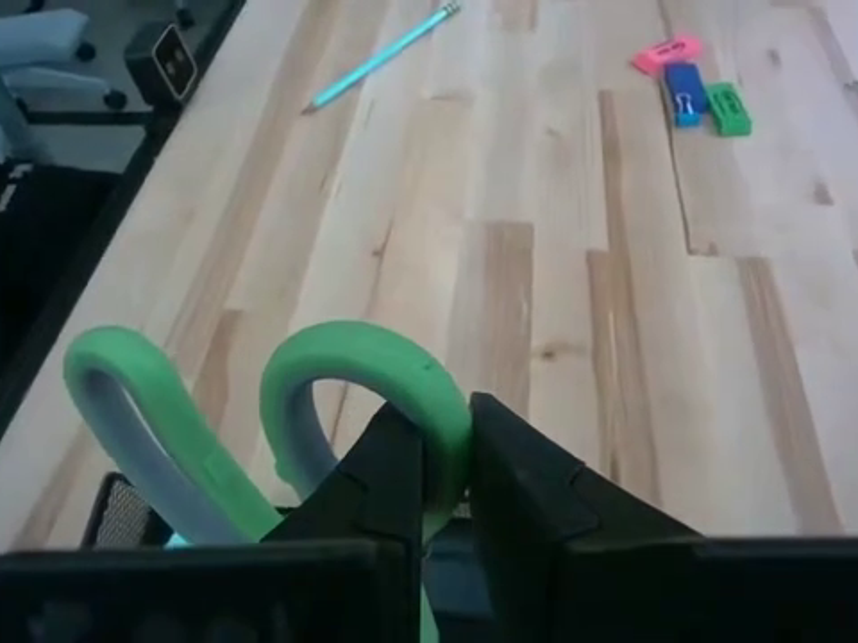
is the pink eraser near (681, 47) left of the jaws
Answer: No.
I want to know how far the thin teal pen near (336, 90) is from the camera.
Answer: 17.9 inches.
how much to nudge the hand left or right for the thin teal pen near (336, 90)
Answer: 2.3 inches left.
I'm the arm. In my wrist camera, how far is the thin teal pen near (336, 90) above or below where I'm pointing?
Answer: 2.4 inches up.
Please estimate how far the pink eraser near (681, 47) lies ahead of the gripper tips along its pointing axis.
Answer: 15.3 inches.
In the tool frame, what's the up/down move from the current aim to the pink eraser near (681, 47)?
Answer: 3.7 inches up.
